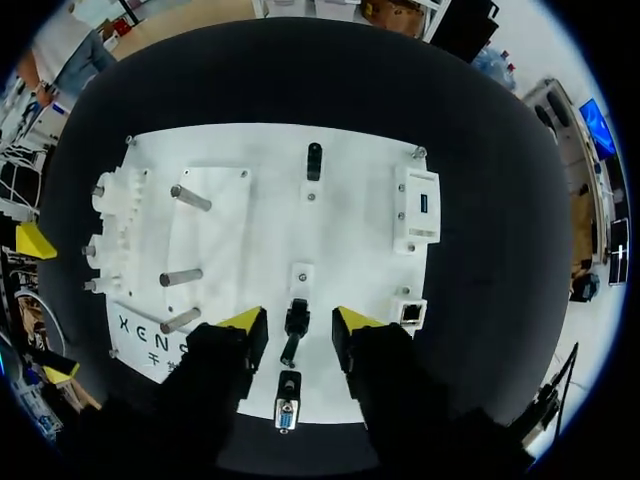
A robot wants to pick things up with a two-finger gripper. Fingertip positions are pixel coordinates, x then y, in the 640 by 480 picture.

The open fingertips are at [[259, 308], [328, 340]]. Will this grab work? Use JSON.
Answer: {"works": true}

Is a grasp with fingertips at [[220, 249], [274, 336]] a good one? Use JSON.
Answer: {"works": false, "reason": "finger_hits_object"}

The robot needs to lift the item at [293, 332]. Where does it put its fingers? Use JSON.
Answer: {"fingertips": [[268, 314], [325, 328]]}

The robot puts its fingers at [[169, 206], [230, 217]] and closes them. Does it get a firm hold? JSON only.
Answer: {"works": true}

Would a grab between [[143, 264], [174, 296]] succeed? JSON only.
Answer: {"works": false, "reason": "misses"}

